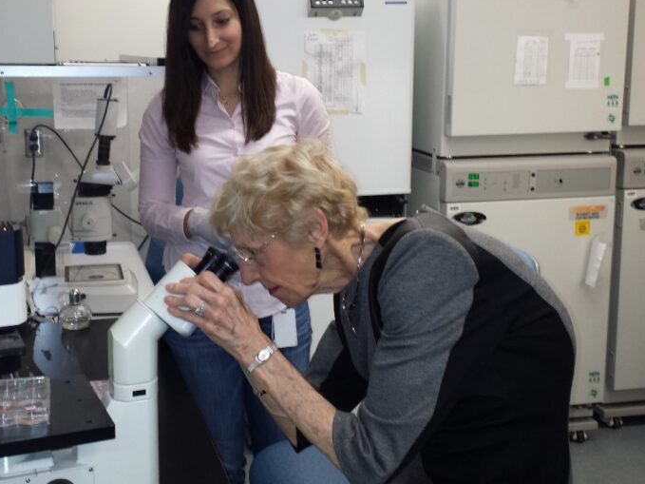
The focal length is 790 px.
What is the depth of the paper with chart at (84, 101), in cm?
272.3
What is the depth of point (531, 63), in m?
2.740
